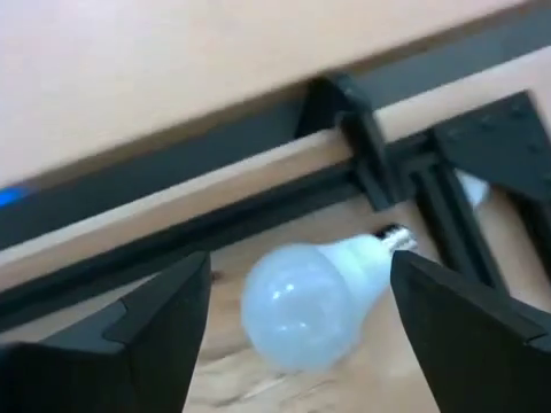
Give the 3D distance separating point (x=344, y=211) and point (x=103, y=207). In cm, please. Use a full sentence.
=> The distance from point (x=344, y=211) to point (x=103, y=207) is 14.4 cm.
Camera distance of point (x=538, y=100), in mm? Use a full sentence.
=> The distance from the camera to point (x=538, y=100) is 225 mm.
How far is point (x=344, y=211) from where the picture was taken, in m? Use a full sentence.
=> From the lens, point (x=344, y=211) is about 0.226 m away.
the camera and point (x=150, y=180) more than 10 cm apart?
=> yes
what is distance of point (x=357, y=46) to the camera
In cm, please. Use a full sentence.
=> Seen from the camera, point (x=357, y=46) lies at a depth of 22.9 cm.
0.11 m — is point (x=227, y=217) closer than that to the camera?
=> no
